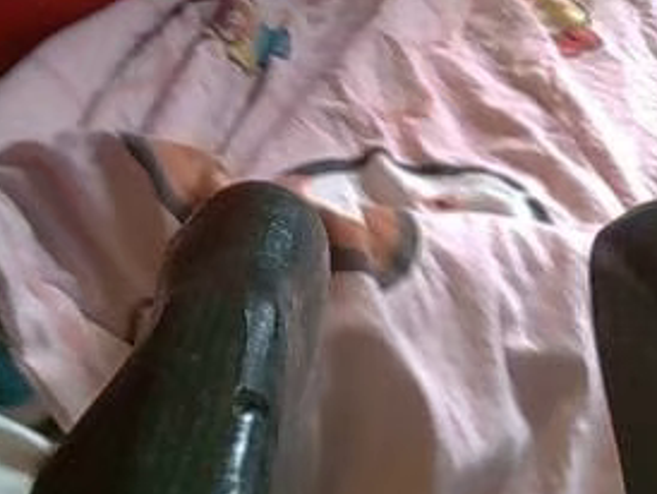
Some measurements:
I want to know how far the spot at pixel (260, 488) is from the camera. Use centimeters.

about 6.3cm

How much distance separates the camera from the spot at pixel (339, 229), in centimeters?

about 36.7cm

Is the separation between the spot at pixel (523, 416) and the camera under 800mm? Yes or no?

yes

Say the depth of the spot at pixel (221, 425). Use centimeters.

about 6.5cm

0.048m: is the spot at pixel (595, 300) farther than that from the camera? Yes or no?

yes

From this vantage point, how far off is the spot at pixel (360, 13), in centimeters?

about 69.6cm

